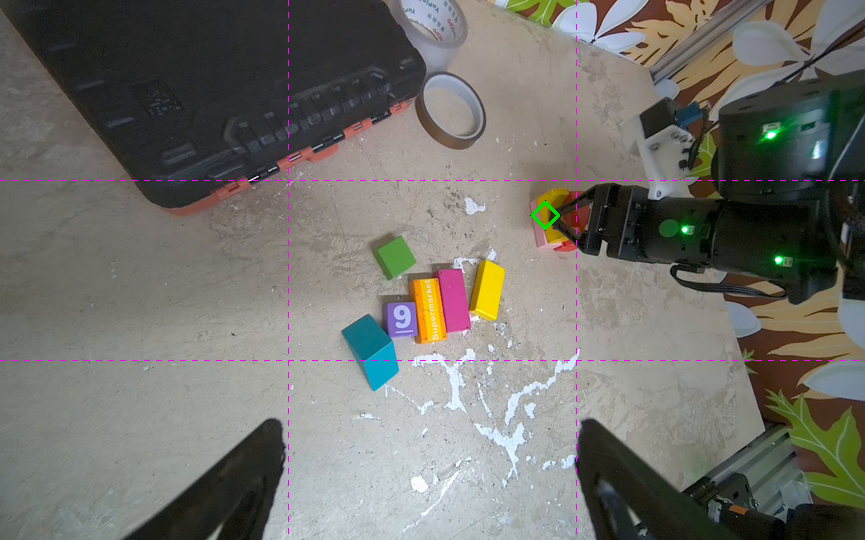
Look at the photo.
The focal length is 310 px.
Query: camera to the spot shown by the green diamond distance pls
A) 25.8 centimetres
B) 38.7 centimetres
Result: B) 38.7 centimetres
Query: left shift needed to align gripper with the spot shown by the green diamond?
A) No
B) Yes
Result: A) No
